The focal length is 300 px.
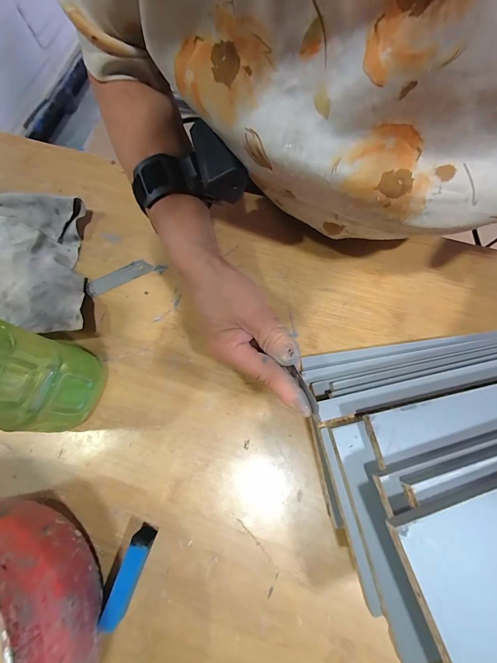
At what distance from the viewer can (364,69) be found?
166 millimetres

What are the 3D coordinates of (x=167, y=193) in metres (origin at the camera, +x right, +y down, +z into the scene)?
(-0.065, -0.111, 0.241)

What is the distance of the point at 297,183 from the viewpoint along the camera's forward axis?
220mm

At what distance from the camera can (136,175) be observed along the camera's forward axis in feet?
0.810

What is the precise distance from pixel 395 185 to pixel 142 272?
0.816 feet

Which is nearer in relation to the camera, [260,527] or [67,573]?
[67,573]

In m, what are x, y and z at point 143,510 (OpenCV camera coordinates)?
(-0.089, 0.151, 0.255)

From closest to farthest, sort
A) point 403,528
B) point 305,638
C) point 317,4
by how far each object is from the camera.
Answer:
point 403,528, point 317,4, point 305,638

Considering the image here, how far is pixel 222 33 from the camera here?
176mm

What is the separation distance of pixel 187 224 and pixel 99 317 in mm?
145

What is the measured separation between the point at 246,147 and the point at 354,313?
181 millimetres

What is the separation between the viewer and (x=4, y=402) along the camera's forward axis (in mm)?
182

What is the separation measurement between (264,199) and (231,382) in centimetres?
21.3

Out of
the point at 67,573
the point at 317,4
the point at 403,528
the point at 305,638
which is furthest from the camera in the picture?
the point at 305,638

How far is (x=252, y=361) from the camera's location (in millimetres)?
216

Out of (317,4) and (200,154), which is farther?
(200,154)

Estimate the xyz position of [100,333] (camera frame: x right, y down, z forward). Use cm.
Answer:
(-14.9, 0.2, 30.4)

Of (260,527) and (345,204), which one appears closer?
(345,204)

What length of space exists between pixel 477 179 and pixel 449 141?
0.094 feet

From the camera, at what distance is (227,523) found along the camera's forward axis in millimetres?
250

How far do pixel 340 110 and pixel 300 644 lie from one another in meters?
0.373

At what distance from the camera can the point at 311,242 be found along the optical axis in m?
0.326

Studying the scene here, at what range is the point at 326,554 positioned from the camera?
241mm
